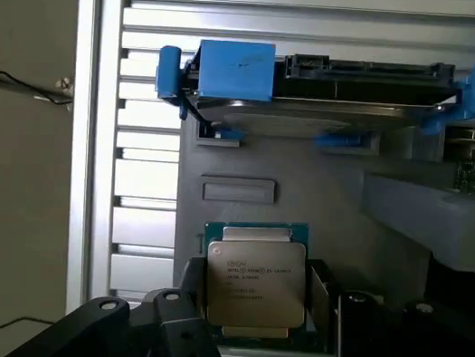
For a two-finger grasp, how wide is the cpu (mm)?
~38 mm.
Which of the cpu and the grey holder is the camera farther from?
The grey holder.
